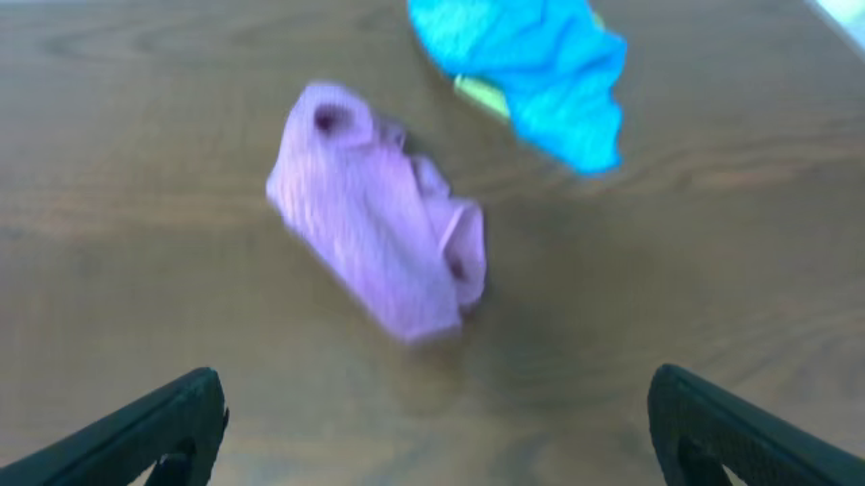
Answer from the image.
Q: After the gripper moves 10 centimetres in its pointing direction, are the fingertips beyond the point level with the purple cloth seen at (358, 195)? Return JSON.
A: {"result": false}
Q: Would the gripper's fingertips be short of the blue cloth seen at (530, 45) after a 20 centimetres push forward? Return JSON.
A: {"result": true}
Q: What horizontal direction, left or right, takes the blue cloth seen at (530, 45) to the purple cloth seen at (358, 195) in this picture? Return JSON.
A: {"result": "left"}
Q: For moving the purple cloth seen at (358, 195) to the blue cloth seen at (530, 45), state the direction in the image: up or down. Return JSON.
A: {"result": "up"}
